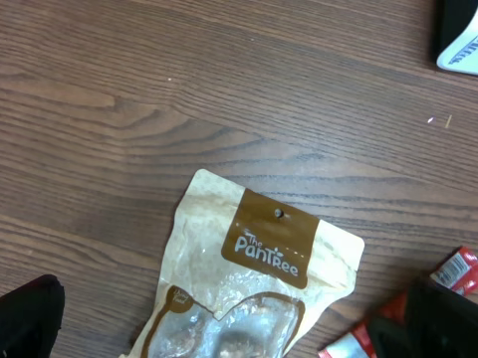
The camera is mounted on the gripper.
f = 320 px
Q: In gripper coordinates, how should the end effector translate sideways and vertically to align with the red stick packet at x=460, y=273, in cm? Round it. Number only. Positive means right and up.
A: 20, -12
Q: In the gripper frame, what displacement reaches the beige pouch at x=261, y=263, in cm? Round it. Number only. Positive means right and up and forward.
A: 2, -9, 12
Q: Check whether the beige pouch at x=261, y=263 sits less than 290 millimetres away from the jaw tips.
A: yes
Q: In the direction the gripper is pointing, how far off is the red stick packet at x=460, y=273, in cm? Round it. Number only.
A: 14
